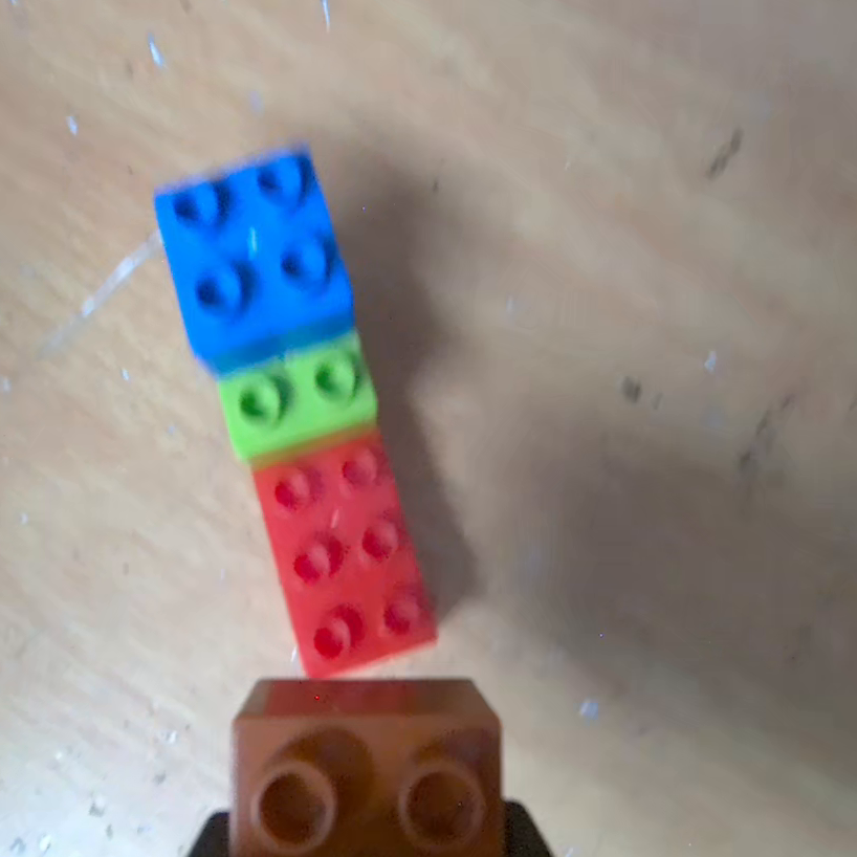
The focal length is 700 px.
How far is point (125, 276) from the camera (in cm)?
19.5
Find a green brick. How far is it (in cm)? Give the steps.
Pixel: (305, 396)
Edge pixels: (227, 425), (369, 374)
Size in pixels = √((369 − 227)² + (425 − 374)²) = 151 px
True size ≈ 3.1 cm
Depth = focal length × true size ÷ size in pixels = 700 × 3.1 ÷ 151 = 14.4 cm
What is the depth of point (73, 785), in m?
0.175
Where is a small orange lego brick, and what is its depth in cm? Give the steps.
Pixel: (368, 781)
Edge pixels: (234, 775), (501, 776)
Size in pixels = √((501 − 234)² + (776 − 775)²) = 267 px
True size ≈ 3.0 cm
Depth = focal length × true size ÷ size in pixels = 700 × 3.0 ÷ 267 = 7.9 cm
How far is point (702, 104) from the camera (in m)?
0.201
